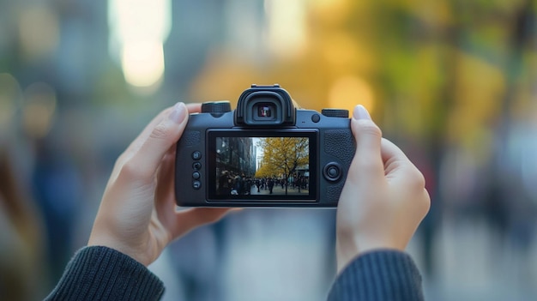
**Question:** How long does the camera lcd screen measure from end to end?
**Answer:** 7.7 centimetres.

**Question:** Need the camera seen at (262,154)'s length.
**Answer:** 12.8 centimetres.

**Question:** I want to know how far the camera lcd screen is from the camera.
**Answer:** 44.3 centimetres.

